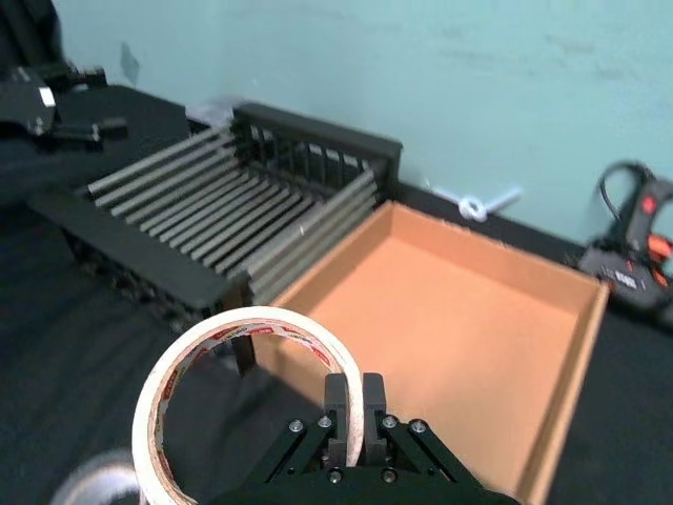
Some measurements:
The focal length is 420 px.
In this picture, how far from the camera is the point at x=548, y=431? 249 mm
I'd like the distance from the camera to the black box at x=216, y=216. 445 mm
dist the black box at x=216, y=216 to the brown box at x=463, y=305? 269 mm
Where along the depth axis is the tape at x=241, y=394, counting from the camera? 296 mm
What distance separates the brown box at x=463, y=305 from the camera? 359 mm
